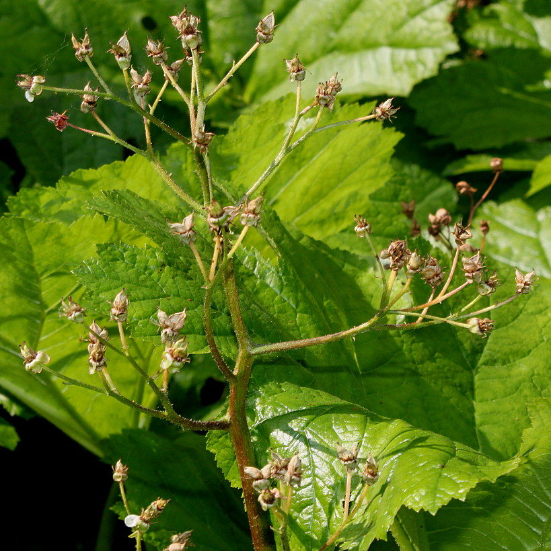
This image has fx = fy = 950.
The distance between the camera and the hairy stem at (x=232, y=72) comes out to 22.8 cm.
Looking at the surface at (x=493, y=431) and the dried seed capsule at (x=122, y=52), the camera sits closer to the dried seed capsule at (x=122, y=52).
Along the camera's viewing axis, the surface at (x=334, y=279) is 28.4 cm out.
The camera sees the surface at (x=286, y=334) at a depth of 25.1 cm.
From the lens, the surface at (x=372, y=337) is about 27.3 cm away.
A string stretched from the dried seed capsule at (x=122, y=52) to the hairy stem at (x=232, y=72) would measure 2.6 cm.
